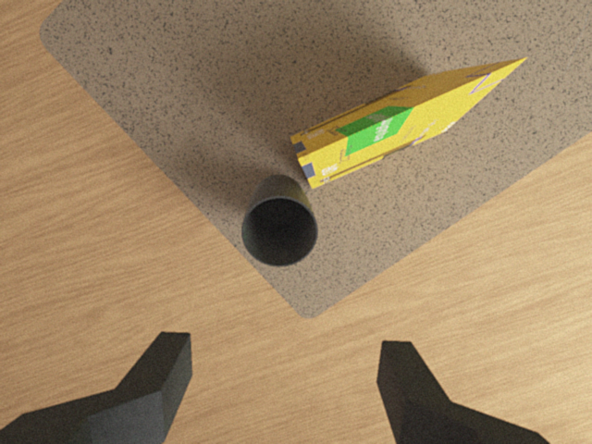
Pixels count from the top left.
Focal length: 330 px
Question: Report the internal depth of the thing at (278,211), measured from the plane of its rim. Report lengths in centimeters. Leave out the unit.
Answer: 6.7

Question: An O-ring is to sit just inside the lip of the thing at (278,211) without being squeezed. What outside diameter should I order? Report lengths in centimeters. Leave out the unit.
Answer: 4.6

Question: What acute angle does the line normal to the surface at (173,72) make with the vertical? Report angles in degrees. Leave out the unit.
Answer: 0

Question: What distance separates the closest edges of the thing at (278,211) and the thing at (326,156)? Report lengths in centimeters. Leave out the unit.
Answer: 0.7

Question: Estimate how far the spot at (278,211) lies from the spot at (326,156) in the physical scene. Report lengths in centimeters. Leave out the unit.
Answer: 9.9

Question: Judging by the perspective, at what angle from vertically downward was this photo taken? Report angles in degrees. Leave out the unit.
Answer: 21

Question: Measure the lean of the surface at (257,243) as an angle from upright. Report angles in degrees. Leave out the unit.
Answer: 1

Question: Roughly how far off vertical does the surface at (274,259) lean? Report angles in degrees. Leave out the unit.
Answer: 0

